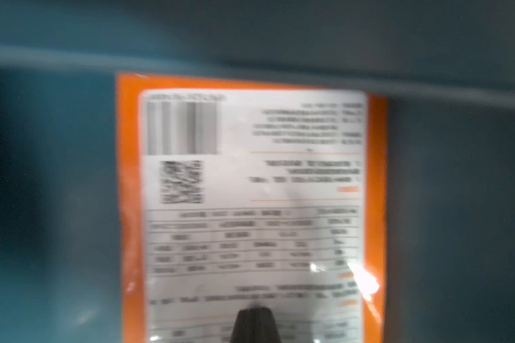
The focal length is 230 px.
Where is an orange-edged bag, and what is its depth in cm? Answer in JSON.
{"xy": [253, 166], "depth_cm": 8.6}
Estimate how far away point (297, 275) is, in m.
0.092
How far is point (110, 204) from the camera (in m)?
0.088
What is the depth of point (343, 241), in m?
0.091
